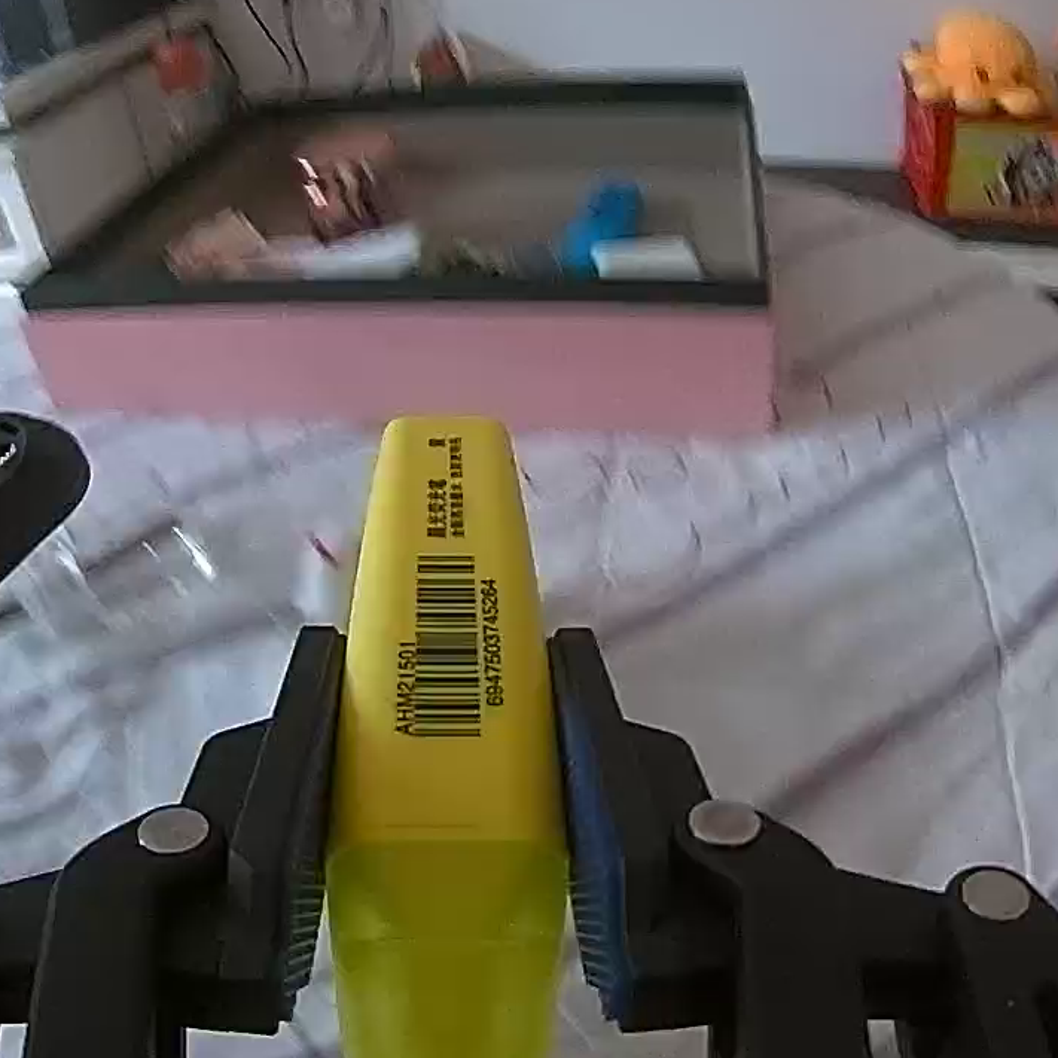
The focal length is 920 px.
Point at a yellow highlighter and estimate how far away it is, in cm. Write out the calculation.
Location: (451, 689)
Edge pixels: (335, 774), (557, 774)
Span in the image = 557 - 335 = 222 px
True span ~ 2.3 cm
Depth = focal length * true span / span in the image = 920 * 2.3 / 222 = 9.5 cm
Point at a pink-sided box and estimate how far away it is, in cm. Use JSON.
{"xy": [399, 347], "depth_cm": 29.5}
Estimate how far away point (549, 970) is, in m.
0.09
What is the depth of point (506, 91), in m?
0.46
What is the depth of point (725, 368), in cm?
26.7
